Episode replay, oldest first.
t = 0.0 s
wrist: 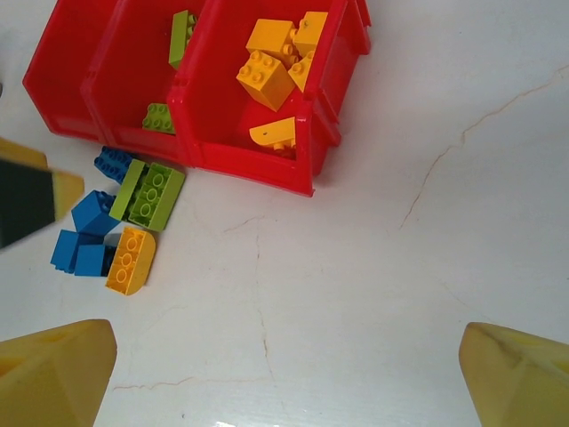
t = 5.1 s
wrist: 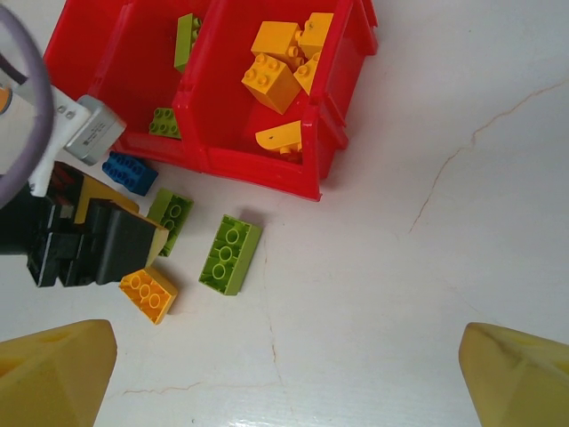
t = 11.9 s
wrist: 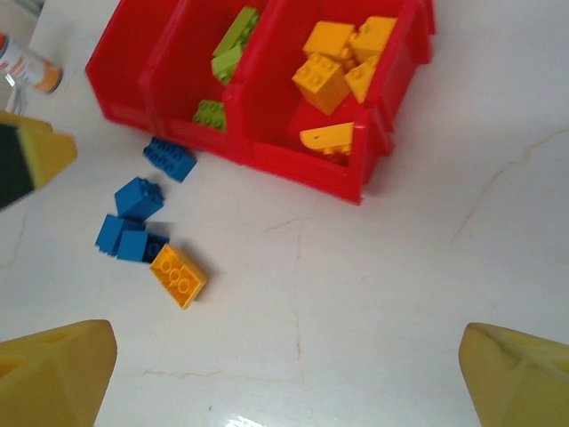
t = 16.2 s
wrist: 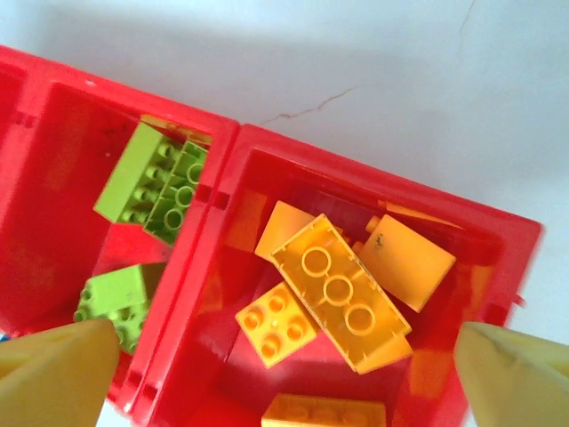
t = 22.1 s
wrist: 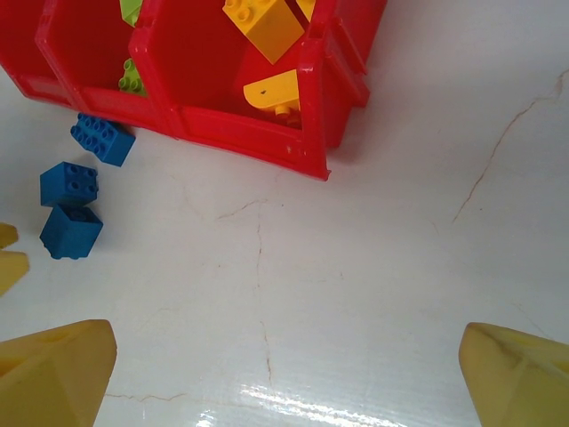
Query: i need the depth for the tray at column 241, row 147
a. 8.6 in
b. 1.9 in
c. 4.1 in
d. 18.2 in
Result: a.
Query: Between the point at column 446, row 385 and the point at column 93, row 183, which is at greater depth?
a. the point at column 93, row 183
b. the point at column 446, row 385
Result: a.
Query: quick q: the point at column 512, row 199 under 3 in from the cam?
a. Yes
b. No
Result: b.
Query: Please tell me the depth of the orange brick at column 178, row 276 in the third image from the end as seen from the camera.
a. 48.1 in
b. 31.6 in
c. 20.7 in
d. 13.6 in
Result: d.
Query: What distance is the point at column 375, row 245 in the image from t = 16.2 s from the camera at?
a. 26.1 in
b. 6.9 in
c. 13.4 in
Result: b.
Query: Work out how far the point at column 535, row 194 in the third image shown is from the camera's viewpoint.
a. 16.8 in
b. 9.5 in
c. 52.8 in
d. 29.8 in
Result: b.
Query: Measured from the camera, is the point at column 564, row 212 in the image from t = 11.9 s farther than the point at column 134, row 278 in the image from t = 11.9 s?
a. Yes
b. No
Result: b.
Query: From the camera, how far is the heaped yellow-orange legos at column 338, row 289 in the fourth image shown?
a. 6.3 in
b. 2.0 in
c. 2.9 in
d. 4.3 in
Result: a.
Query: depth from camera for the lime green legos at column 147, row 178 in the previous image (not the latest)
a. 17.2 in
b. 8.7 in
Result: b.
